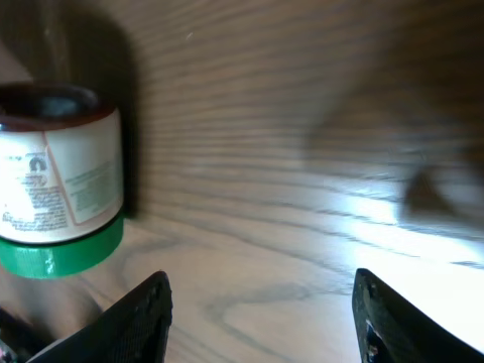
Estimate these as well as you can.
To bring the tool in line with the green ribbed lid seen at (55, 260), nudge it left.
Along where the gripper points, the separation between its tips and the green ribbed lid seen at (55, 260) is 55 mm.
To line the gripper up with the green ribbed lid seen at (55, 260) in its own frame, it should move 98 mm to the left and 30 mm down.
